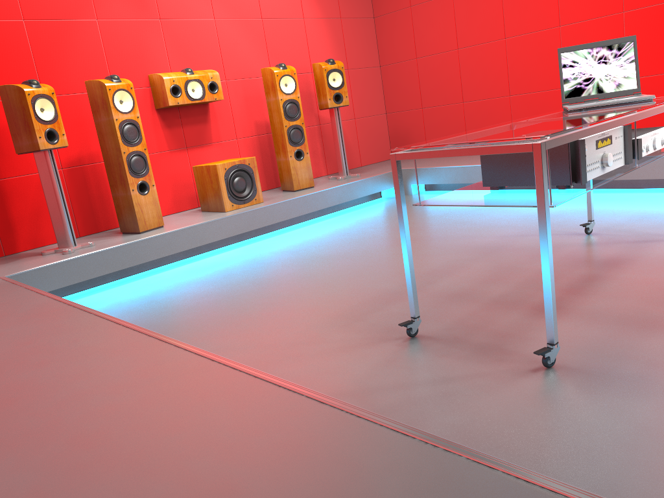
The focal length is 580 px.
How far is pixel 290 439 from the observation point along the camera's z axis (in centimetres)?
110

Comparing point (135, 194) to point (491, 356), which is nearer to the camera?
point (491, 356)

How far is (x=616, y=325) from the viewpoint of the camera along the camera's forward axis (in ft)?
6.41

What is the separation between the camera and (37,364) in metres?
1.72

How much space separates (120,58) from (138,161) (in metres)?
0.98

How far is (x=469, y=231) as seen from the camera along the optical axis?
3.61 meters

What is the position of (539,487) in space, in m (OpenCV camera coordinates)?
(0.31, 0.36, 0.86)

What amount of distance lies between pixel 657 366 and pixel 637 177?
2.63m

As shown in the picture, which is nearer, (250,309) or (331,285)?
(250,309)

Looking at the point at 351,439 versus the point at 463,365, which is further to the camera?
the point at 463,365

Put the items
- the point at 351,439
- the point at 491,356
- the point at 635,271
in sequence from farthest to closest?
the point at 635,271, the point at 491,356, the point at 351,439

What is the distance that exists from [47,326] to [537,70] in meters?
4.44

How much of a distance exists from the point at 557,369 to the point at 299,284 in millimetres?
1554

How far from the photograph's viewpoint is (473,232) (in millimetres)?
3556

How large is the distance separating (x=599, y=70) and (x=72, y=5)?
3.47 meters

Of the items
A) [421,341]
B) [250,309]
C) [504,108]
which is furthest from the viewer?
[504,108]

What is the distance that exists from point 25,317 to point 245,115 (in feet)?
10.5

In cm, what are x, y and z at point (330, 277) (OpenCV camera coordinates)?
(-1, 15, 306)

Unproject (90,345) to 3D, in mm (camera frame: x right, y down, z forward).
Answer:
(-758, 304, 1806)

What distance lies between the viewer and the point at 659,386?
1.55 meters

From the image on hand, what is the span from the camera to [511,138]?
5.47 ft

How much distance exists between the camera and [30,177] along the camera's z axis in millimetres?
3923

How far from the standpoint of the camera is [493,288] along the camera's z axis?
2.50 meters
